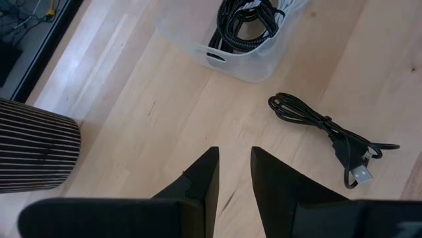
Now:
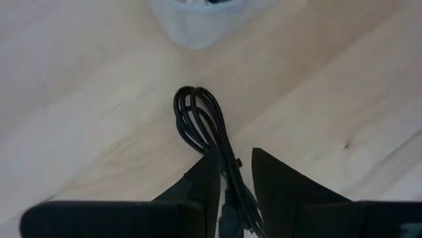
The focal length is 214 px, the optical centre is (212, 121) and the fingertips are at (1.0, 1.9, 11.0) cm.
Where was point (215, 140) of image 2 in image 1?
[305, 113]
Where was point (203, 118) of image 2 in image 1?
[292, 105]
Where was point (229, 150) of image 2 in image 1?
[317, 114]
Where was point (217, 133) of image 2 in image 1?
[305, 109]
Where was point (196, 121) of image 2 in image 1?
[289, 108]
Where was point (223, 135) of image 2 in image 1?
[308, 108]
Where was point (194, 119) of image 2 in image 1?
[287, 107]
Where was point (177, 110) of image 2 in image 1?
[273, 107]
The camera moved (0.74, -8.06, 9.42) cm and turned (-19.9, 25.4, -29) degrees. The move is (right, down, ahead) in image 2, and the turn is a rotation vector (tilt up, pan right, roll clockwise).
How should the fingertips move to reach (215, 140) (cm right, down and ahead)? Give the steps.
Match in image 1: (305, 113)
Lens distortion: small
Without the rotation = (305, 113) rotated by (19.9, -25.4, 29) degrees = (221, 63)
Disparity in y = 63 - 140 = -77 px
Pixels from centre = 63 - 121 = -58 px
Depth = (focal length * move down - pixels from centre * move ahead) / disparity = (214 * (-8.06) - (-58) * 9.42) / (-77) = (-1724.84 - (-546.36)) / (-77) = -1178.48 / (-77) = 15.3 cm
Right of the camera = (x - centre x) * depth / focal length = (215 - 212) * 15.3 / 214 = 0.2 cm
Down from the camera = (y - centre y) * depth / focal length = (140 - 121) * 15.3 / 214 = 1.4 cm
Offset = (right, down, depth) - fingertips = (0.2, 1.4, 15.3) - (1.0, 1.9, 11.0) = (-0.8, -0.5, 4.3) cm
Would closing now pinch that exact spot? no
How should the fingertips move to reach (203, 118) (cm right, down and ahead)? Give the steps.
Match in image 1: (292, 105)
Lens distortion: small
Without the rotation = (292, 105) rotated by (19.9, -25.4, 29) degrees = (215, 49)
Disparity in y = 49 - 118 = -69 px
Pixels from centre = 49 - 121 = -72 px
Depth = (focal length * move down - pixels from centre * move ahead) / disparity = (214 * (-8.06) - (-72) * 9.42) / (-69) = (-1724.84 - (-678.24)) / (-69) = -1046.6 / (-69) = 15.2 cm
Right of the camera = (x - centre x) * depth / focal length = (203 - 212) * 15.2 / 214 = -0.6 cm
Down from the camera = (y - centre y) * depth / focal length = (118 - 121) * 15.2 / 214 = -0.2 cm
Offset = (right, down, depth) - fingertips = (-0.6, -0.2, 15.2) - (1.0, 1.9, 11.0) = (-1.6, -2.1, 4.2) cm
Would closing now pinch that exact spot? no
